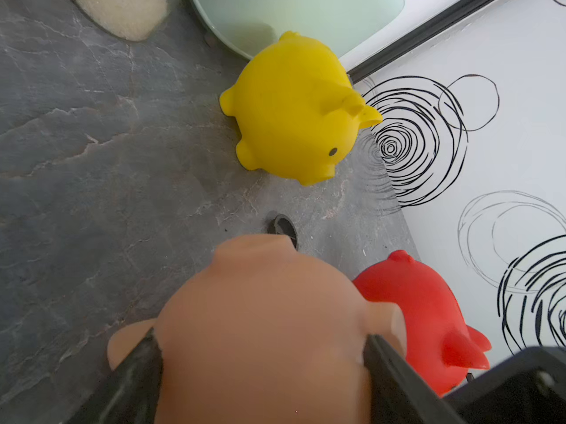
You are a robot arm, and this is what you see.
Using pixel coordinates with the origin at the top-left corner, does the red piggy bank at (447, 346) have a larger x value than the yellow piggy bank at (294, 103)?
yes
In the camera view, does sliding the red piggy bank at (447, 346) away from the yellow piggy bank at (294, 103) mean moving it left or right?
right
